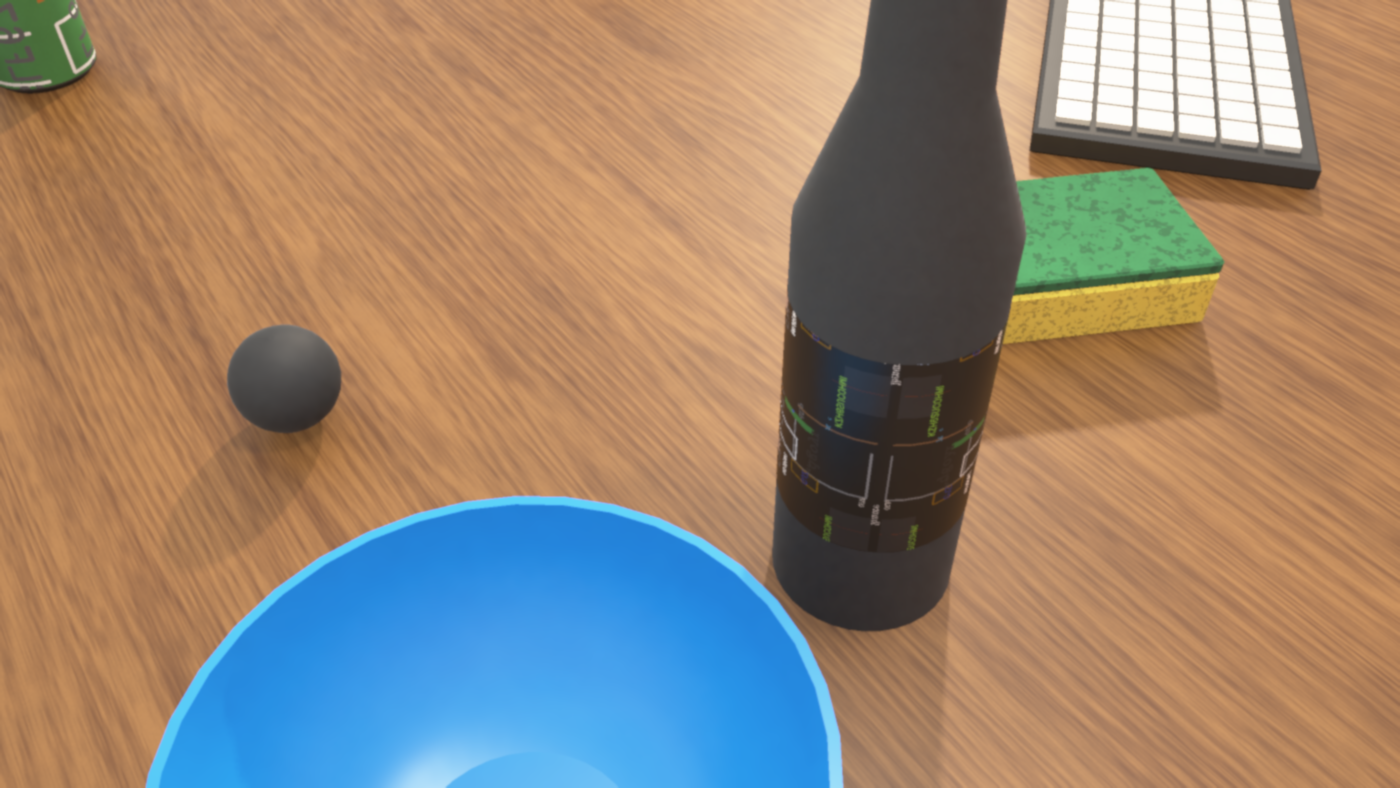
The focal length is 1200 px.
Operator: The sponge is how far from the camera in centimeters? Tell me briefly.
Robot: 47.2 centimeters or so.
Operator: The ball is how far from the camera in centimeters? Tell me briefly.
Robot: 42.2 centimeters or so.
Operator: Measure the width of the ball from the image. Answer in centimeters. Tell me briefly.
Robot: It's about 3.8 centimeters across.
Operator: How far are the sponge at column 1108, row 257 and the ball at column 284, row 378 from each other in centimeters? Tell me briefly.
Robot: Around 31.4 centimeters, point to point.
